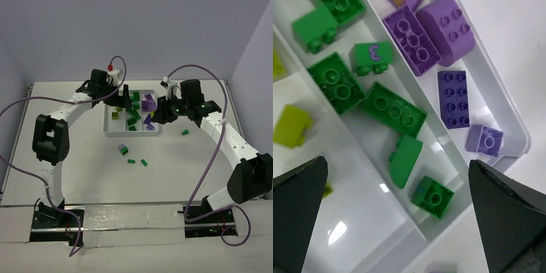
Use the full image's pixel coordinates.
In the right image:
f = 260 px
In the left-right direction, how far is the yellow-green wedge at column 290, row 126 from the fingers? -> Estimate: 3 in left.
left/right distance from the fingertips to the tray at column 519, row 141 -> Estimate: 5 in right.
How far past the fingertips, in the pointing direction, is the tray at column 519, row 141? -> 4 in in the pointing direction.
